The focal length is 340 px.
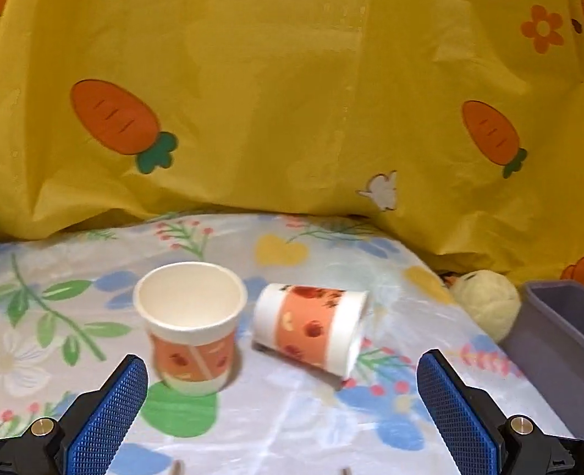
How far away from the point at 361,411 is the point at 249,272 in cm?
18.9

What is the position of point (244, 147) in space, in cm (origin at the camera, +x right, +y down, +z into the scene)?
(-5.5, -10.7, 38.4)

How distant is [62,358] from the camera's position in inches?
8.54

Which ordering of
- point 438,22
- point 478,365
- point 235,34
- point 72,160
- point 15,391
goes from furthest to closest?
point 438,22, point 72,160, point 235,34, point 478,365, point 15,391

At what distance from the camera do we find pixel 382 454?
0.621 ft

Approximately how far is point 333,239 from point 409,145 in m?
0.166

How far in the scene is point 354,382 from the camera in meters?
0.248

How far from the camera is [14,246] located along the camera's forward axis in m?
0.318

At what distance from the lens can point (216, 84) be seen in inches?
13.74

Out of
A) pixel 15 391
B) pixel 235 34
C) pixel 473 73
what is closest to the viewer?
pixel 15 391

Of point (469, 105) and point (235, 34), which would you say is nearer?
point (235, 34)

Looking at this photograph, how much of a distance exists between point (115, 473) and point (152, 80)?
0.404 m

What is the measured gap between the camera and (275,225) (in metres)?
0.426

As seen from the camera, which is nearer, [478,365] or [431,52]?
[478,365]

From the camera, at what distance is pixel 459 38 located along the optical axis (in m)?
0.392

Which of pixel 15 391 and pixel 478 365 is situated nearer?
pixel 15 391

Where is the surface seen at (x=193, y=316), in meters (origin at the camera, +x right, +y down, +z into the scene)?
(-0.060, 0.048, 0.196)

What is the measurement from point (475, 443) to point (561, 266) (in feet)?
1.921

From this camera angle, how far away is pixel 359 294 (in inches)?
9.54

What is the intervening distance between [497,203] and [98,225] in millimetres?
640

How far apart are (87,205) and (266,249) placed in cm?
23.4

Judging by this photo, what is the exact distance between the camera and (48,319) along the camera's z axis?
24.8cm

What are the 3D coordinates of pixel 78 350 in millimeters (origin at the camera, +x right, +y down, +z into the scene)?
(-180, 92, 229)
